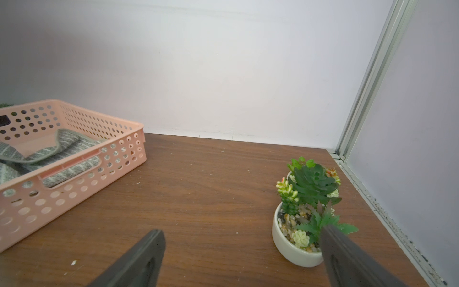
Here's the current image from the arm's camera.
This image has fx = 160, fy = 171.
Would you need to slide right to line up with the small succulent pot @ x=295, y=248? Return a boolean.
True
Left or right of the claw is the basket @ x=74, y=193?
left
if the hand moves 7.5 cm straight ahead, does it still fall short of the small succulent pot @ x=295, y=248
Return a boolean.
False
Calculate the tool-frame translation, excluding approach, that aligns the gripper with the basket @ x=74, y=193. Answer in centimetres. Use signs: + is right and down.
-25.1, 8.8
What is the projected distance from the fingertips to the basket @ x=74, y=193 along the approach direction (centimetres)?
12.7
